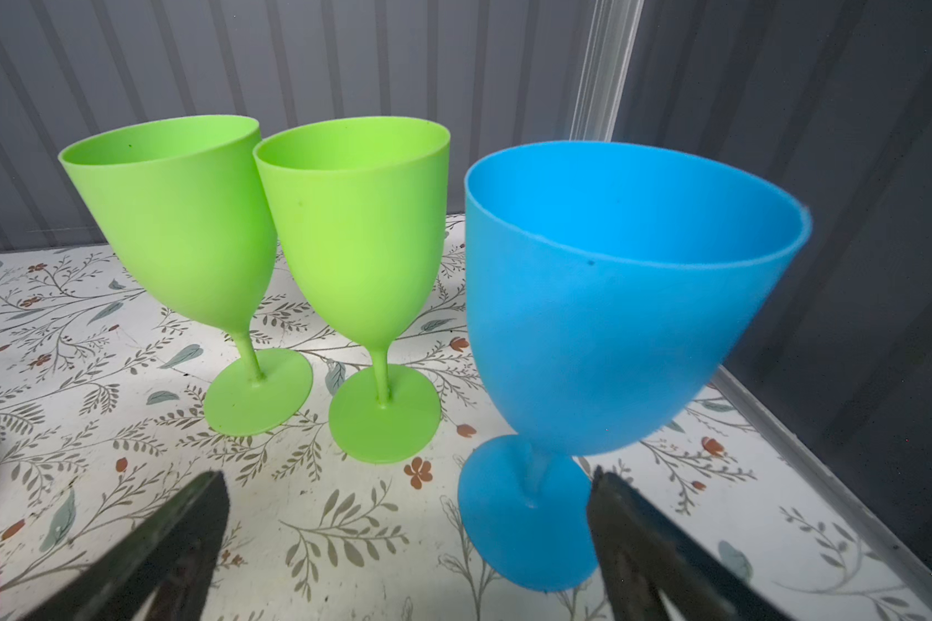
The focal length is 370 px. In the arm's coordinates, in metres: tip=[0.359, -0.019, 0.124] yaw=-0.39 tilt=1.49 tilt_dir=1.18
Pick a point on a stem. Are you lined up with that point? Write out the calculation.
Stem: at (384, 398)
Spot straight below the gripper: below the image
Gap right in the image ~ -0.020 m
Gap up in the image ~ 0.116 m
Image right, in the arm's axes = (cos(yaw), sin(yaw)) = (cos(-0.39), sin(-0.39)) = (0.925, -0.380)
Image up, in the arm's axes = (-sin(yaw), cos(yaw)) = (0.380, 0.925)
Move = gap right * image right + gap up * image up = -0.020 * (0.925, -0.380) + 0.116 * (0.380, 0.925) = (0.026, 0.115) m
New position = tip + move = (0.359, -0.019) + (0.026, 0.115) = (0.385, 0.096) m
Distance to move = sqrt(0.026**2 + 0.115**2) = 0.118 m
Lined up (within 0.02 m)? 0.118 >= 0.02, so no
